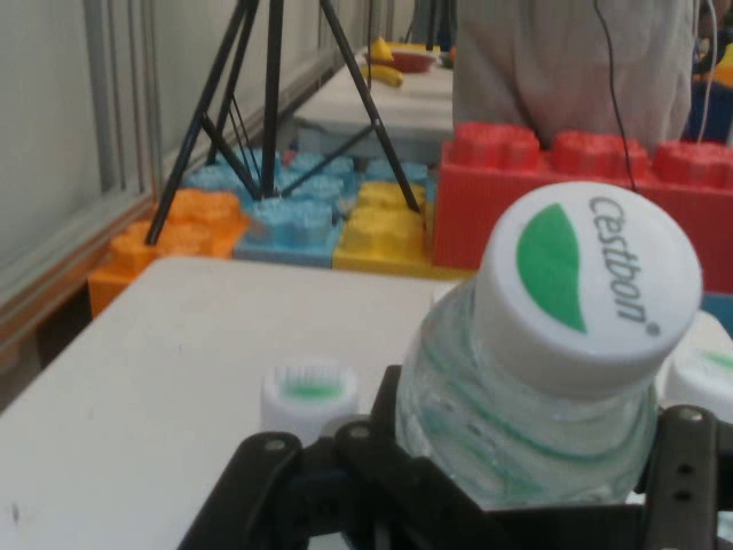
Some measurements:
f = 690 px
Question: please estimate depth for the spot at pixel (136, 238)
a: 152.3 cm
b: 394.0 cm
c: 245.0 cm
d: 94.7 cm
Answer: d

Question: If I drew a straight line from the spot at pixel (58, 426) to the spot at pixel (214, 46), how long would it be?
a: 187.5 cm
b: 112.4 cm
Answer: b

Question: What's the range from the camera to the spot at pixel (58, 199)?
a: 98.4 cm
b: 46.2 cm
Answer: a

Question: If I drew a straight line from the spot at pixel (136, 238) to the spot at pixel (428, 194), how long would it be?
a: 55.0 cm
b: 33.8 cm
c: 20.8 cm
Answer: a

Question: Given the spot at pixel (428, 194) and the spot at pixel (544, 165), return the one farther from the camera.
a: the spot at pixel (544, 165)
b: the spot at pixel (428, 194)
Answer: b

Question: What's the distance to the spot at pixel (214, 46) from the camera position?
a: 282.3 cm
b: 144.9 cm
Answer: b

Question: The spot at pixel (379, 375) from the spot at pixel (58, 199), distance?
a: 91.4 cm
b: 63.1 cm
Answer: b

Question: Is the spot at pixel (58, 426) more in the foreground than the spot at pixel (379, 375)?
a: No
b: Yes
Answer: b

